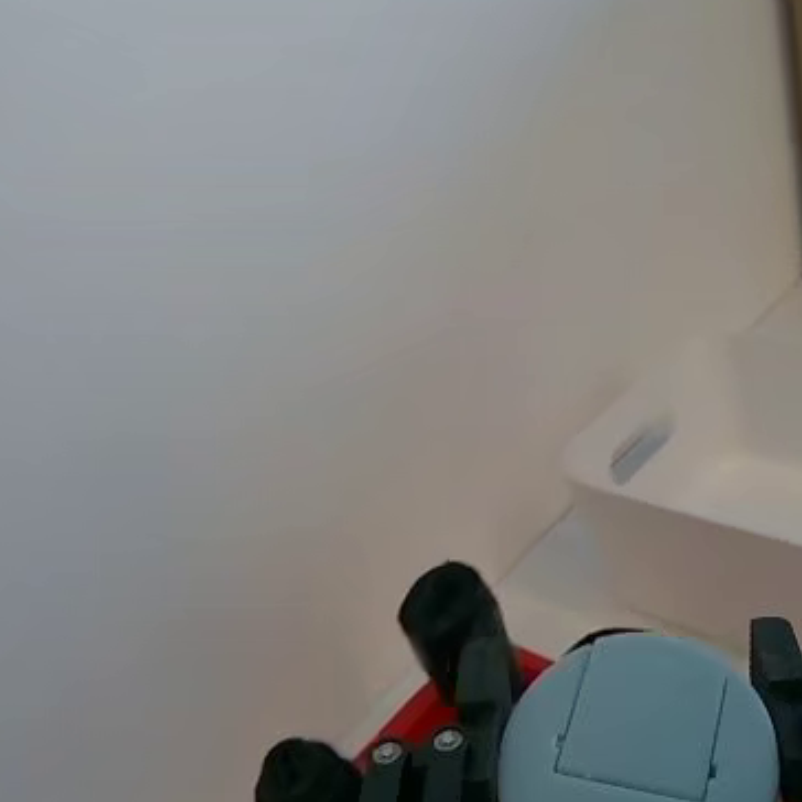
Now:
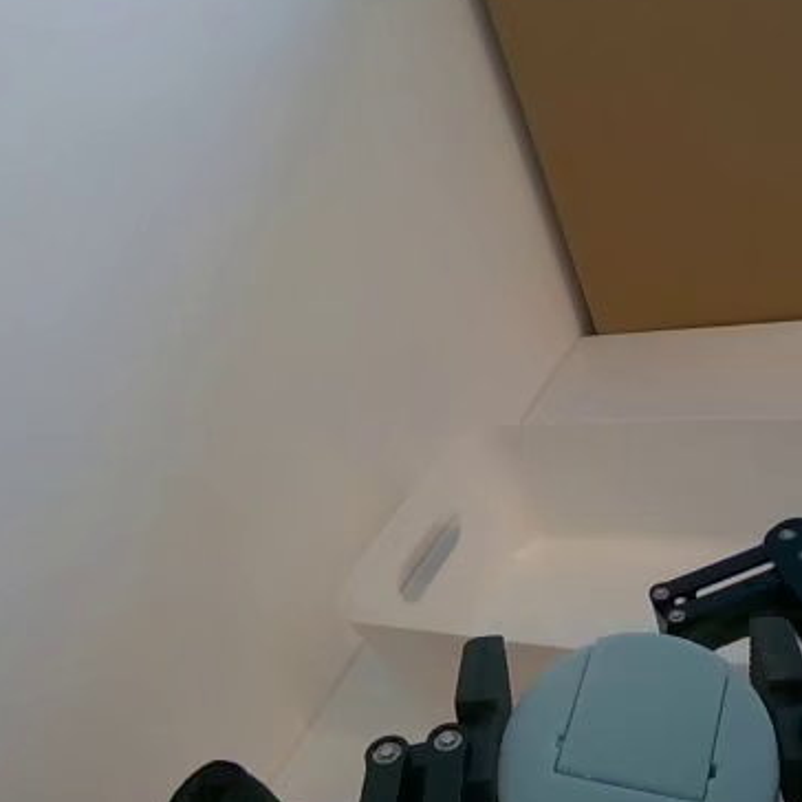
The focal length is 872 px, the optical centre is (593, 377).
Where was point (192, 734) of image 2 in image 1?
[408, 555]
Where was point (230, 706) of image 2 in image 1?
[441, 539]
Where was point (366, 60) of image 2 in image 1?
out of view
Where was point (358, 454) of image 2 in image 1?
[585, 340]
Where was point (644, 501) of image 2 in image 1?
out of view
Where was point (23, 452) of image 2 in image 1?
[321, 265]
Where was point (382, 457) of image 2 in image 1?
[605, 348]
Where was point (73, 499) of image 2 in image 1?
[352, 316]
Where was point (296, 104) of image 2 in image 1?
out of view
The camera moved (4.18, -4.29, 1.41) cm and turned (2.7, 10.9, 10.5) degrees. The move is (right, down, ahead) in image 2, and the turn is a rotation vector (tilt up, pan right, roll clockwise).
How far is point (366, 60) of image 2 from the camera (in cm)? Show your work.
In image 1: out of view, so can't triangulate
Depth ≈ 69.2 cm
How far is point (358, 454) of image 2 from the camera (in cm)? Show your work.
In image 1: (585, 340)
Lens distortion: small
With the camera's turn undone = (585, 340) rotated by (-2.7, -10.9, -10.5) degrees = (415, 398)
Shift in x = 415 - 358 = 57 px
Pixels from centre = 415 - 593 = -178 px
Depth = (focal length · move right - pixels from centre · move ahead) / shift = (872 · 4.18 - (-178) · 1.41) / 57 = (3644.96 - (-250.98)) / 57 = 3895.94 / 57 = 68.3 cm
